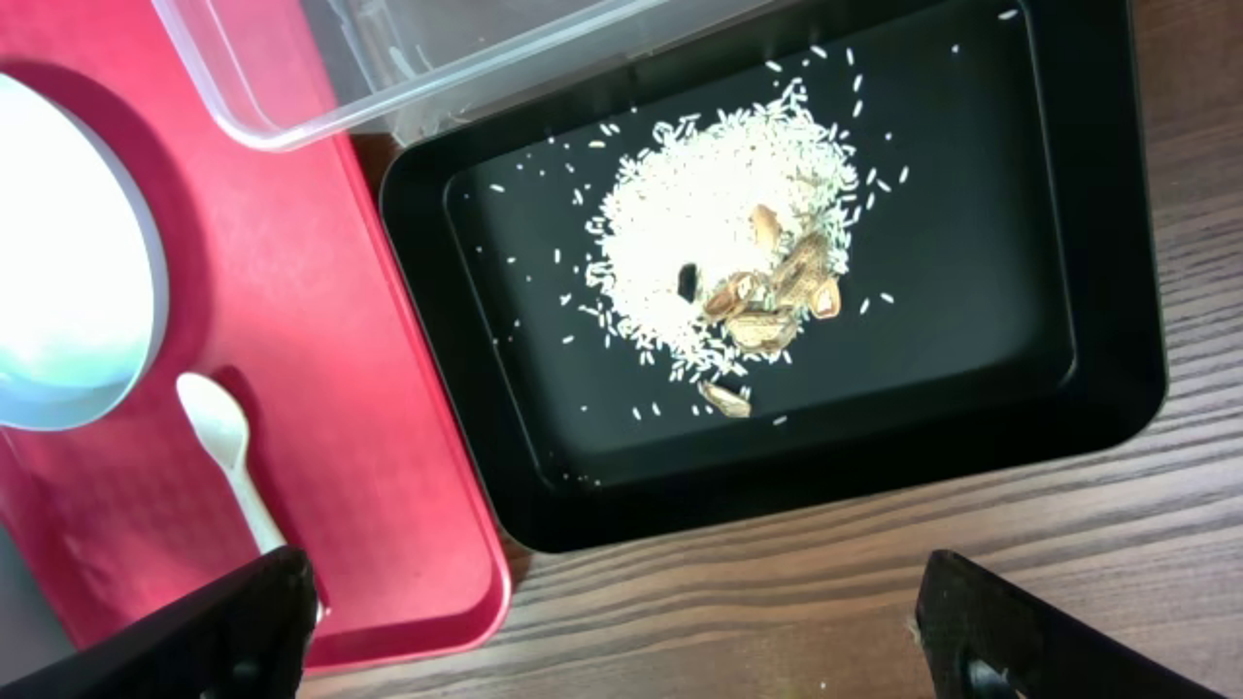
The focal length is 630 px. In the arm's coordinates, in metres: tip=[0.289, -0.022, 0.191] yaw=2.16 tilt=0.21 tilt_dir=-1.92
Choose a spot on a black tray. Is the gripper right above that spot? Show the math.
Black tray: at (995, 375)
Going straight down, the gripper lands at: (673, 316)
Gap right in the picture ≈ 0.140 m
Gap up in the picture ≈ -0.021 m
Picture right, in the arm's axes = (cos(yaw), sin(yaw)) = (cos(2.16), sin(2.16)) = (-0.556, 0.831)
Picture up, in the arm's axes = (-sin(yaw), cos(yaw)) = (-0.831, -0.556)
Move = gap right · picture right + gap up · picture up = 0.140 · (-0.556, 0.831) + (-0.021) · (-0.831, -0.556) = (-0.060, 0.128) m
Target = tip + move = (0.289, -0.022) + (-0.060, 0.128) = (0.229, 0.106) m
Length of the move = √((-0.060)² + 0.128²) = 0.141 m
Lined up (within 0.02 m)? 0.141 ≥ 0.02, so no
